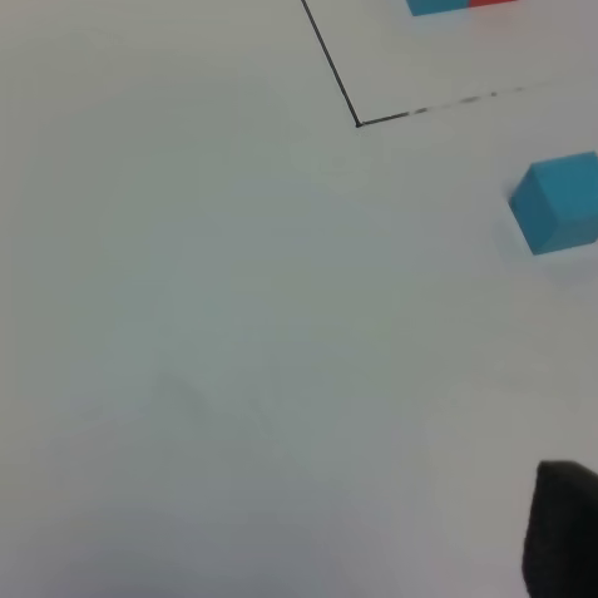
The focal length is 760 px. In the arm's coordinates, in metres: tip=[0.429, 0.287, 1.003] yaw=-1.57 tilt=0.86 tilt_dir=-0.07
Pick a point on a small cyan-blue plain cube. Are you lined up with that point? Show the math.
Small cyan-blue plain cube: at (566, 202)
Spot straight below the gripper: below the picture
Error right in the picture ~ 0.193 m
Error up in the picture ~ 0.200 m
Picture right, in the arm's axes = (cos(yaw), sin(yaw)) = (cos(-1.57), sin(-1.57)) = (0.001, -1.000)
Picture up, in the arm's axes = (-sin(yaw), cos(yaw)) = (1.000, 0.001)
Move = error right * picture right + error up * picture up = 0.193 * (0.001, -1.000) + 0.200 * (1.000, 0.001) = (0.200, -0.193) m
Goal = tip + move = (0.429, 0.287) + (0.200, -0.193) = (0.629, 0.094) m
Length of the move = sqrt(0.200**2 + (-0.193)**2) = 0.278 m
Lined up (within 0.02 m)? 0.278 >= 0.02, so no
